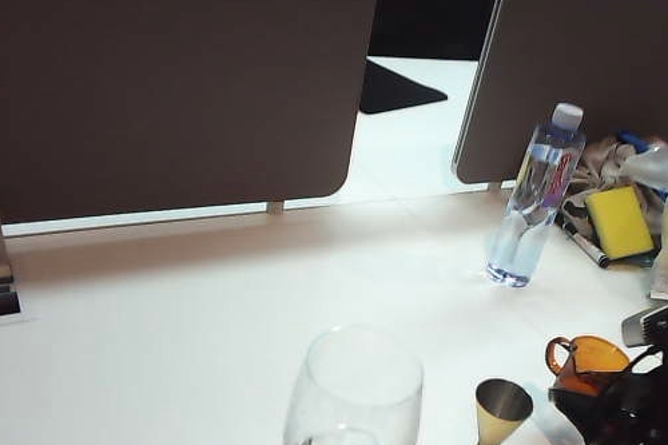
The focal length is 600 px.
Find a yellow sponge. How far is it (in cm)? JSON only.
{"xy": [617, 221], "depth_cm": 90.6}
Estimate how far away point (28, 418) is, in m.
0.494
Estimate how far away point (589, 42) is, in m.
0.929
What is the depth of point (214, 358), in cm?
59.1
